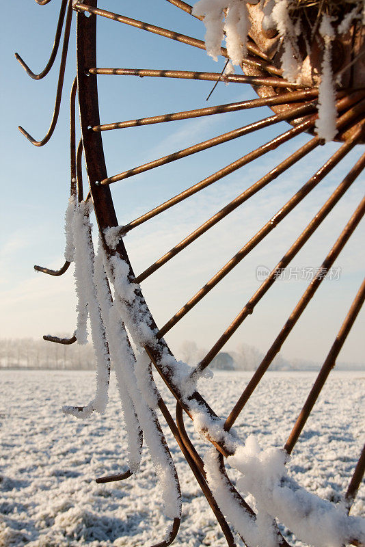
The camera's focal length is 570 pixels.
Determine whether the rusty metal rod near [260, 236] is positioned farther from the camera than the icicle-like snow clump near [327, 87]. (yes/no)
Answer:
yes
Figure out whether the surface at [356, 97] or the surface at [82, 225] is nearer the camera.
Answer:
the surface at [356, 97]
Need depth of the surface at [140, 382] from the camera. Measure in mm. A rough figure will do.
Answer:
1115 mm
